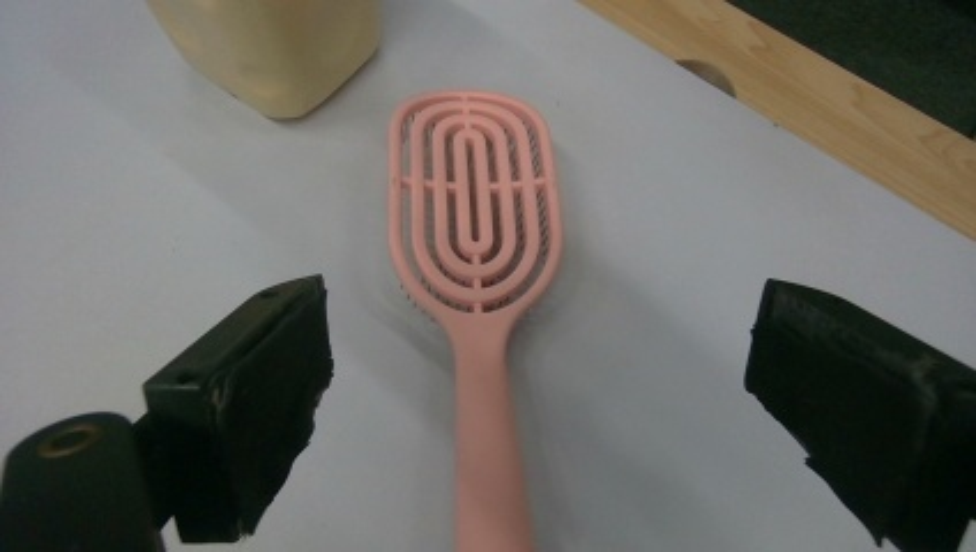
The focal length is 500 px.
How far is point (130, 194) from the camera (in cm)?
23.3
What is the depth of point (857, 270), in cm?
25.2
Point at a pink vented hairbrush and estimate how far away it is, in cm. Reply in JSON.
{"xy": [475, 226], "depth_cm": 21.2}
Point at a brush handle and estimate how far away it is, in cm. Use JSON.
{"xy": [493, 520], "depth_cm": 16.9}
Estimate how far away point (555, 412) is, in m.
0.21
